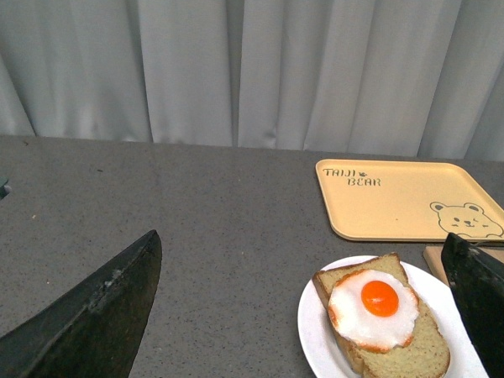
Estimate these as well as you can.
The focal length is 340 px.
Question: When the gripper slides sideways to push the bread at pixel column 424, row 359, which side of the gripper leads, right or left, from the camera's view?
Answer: right

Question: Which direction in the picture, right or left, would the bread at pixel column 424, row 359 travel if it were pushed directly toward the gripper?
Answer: left

